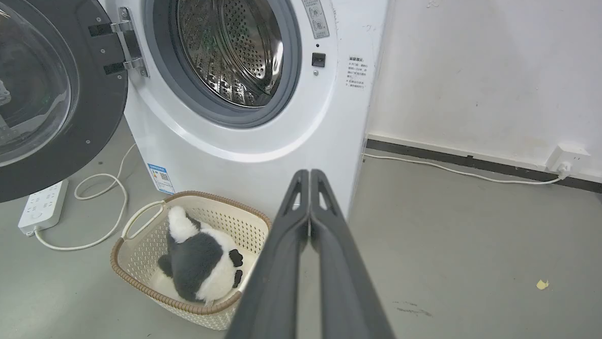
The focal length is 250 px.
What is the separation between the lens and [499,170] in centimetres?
92.2

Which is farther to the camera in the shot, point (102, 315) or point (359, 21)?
point (102, 315)

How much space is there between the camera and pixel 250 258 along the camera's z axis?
63.5 cm

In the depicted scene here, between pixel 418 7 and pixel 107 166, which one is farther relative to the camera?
pixel 107 166

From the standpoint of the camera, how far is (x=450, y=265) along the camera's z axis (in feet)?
2.134

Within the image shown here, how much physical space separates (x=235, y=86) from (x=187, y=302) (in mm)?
604

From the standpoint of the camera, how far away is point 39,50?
0.393m

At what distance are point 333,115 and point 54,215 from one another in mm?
885

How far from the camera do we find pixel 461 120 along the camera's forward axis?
2.866 feet

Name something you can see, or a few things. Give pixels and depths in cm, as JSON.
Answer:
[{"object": "pale wall", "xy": [487, 57], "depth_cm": 74.2}, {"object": "power strip", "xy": [43, 207], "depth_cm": 75.1}]

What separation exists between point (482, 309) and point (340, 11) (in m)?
0.688

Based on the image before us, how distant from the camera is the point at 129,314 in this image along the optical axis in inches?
21.51

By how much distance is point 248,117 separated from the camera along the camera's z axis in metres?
0.533

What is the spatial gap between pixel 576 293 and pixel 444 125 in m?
0.595

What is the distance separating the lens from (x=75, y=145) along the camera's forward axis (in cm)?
50.6

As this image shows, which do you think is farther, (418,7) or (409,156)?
(409,156)

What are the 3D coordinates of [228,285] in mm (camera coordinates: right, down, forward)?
(-154, 246, 538)

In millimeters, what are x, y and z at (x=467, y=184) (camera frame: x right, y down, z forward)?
(606, 54, 896)
